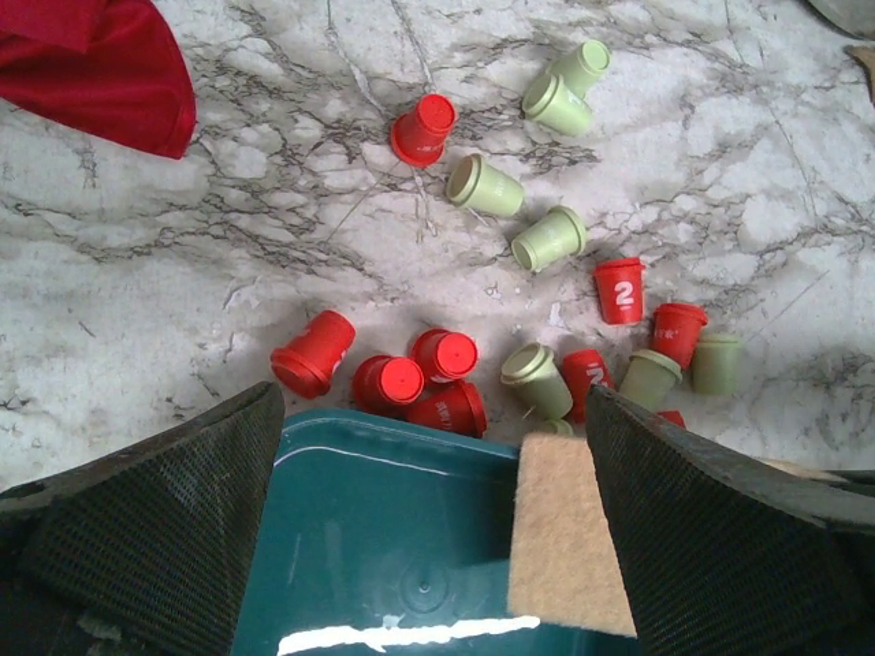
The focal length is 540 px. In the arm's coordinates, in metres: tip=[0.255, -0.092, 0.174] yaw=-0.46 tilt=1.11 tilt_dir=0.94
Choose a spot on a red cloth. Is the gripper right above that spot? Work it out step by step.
Red cloth: at (96, 67)
Where the gripper would land: (349, 413)
Gap right in the picture ~ -0.134 m
Gap up in the picture ~ 0.185 m
Picture right, in the arm's axes = (cos(yaw), sin(yaw)) = (cos(-0.46), sin(-0.46)) = (0.896, -0.444)
Picture up, in the arm's axes = (-sin(yaw), cos(yaw)) = (0.444, 0.896)
Move = gap right * picture right + gap up * picture up = -0.134 * (0.896, -0.444) + 0.185 * (0.444, 0.896) = (-0.038, 0.225) m
Target = tip + move = (0.255, -0.092) + (-0.038, 0.225) = (0.217, 0.133) m
Distance to move = sqrt((-0.038)**2 + 0.225**2) = 0.228 m
Lined up (within 0.02 m)? 0.228 >= 0.02, so no
